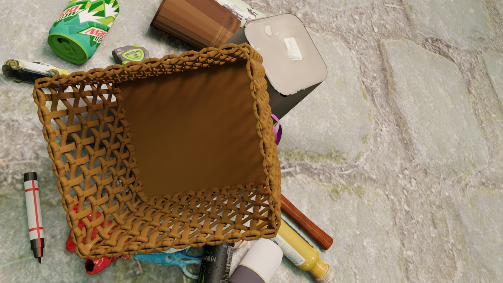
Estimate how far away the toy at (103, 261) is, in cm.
59.7
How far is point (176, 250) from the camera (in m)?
0.605
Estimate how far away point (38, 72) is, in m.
0.629
